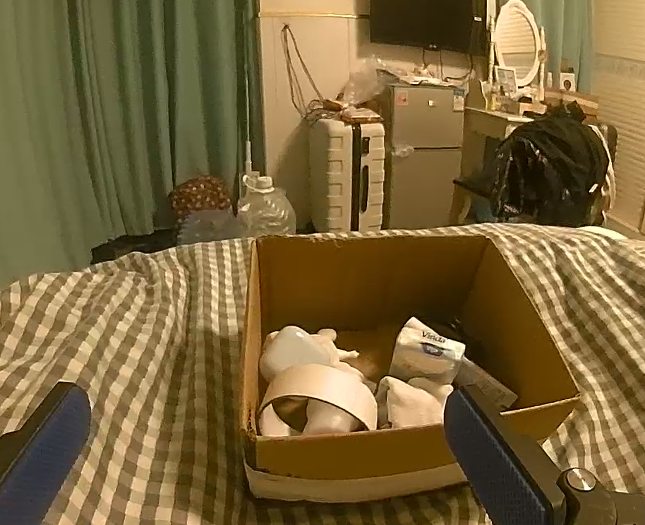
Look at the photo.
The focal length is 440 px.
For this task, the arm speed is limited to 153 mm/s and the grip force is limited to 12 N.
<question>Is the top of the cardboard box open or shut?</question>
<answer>The top of the cardboard box is open.</answer>
<question>Which is the far one, the box seen at (354, 458) or point (516, 142)?</question>
<answer>Point (516, 142).</answer>
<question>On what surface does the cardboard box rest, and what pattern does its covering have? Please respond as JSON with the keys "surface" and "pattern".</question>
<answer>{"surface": "bed", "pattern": "checkered"}</answer>
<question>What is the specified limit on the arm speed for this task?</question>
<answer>The arm speed is limited to 153 mm/s.</answer>
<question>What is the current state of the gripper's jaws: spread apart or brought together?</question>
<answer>The gripper's jaws are spread apart, so it is open.</answer>
